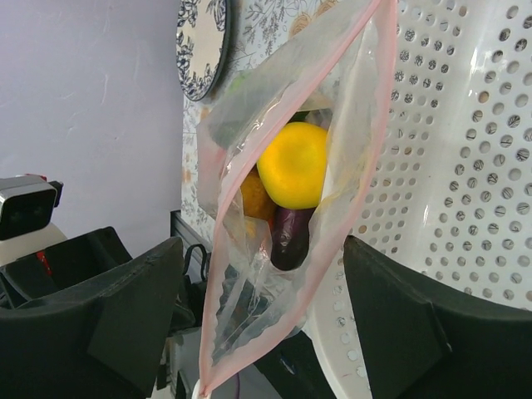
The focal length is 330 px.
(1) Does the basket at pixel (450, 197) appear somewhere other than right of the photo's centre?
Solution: No
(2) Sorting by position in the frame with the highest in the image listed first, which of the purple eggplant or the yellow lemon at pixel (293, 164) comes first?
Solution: The yellow lemon
